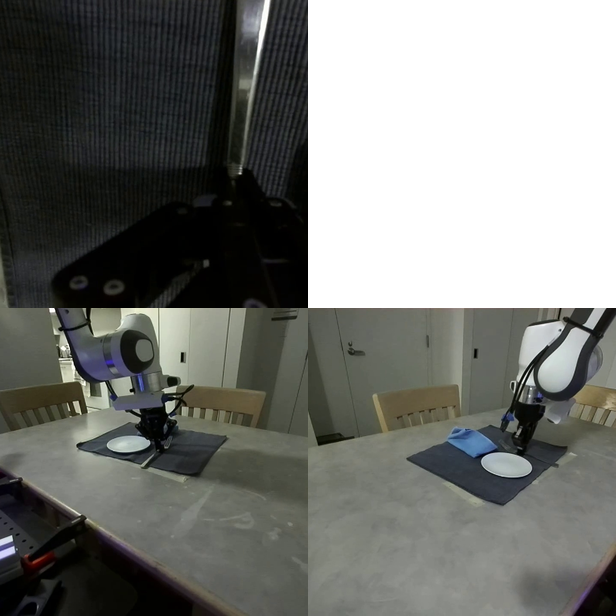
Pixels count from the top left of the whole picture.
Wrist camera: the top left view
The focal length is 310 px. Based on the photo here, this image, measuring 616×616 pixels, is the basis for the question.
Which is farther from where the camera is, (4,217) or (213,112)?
(4,217)

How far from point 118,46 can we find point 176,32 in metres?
0.030

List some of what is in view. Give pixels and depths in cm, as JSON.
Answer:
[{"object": "fork handle", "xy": [247, 81], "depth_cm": 14.5}, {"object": "mat", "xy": [110, 99], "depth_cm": 17.0}]

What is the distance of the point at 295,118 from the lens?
0.495 feet

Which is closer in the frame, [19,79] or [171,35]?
[171,35]

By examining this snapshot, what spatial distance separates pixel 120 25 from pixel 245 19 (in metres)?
0.060

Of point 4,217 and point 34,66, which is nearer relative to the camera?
point 34,66

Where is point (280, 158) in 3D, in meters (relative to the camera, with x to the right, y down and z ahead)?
(0.066, 0.003, 0.159)

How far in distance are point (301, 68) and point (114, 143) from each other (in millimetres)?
104

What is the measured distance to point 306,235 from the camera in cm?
9.5

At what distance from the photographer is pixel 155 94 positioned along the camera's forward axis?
163mm

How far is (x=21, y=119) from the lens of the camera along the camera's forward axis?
0.614 feet

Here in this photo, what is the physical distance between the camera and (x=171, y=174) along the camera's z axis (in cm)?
17.8

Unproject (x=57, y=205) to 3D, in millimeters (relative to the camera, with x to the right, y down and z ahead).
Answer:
(-61, 33, 206)

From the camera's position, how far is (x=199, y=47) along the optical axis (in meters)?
0.149

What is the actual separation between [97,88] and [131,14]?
0.042 metres

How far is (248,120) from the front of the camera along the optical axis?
0.498 ft

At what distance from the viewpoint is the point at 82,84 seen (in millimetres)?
171
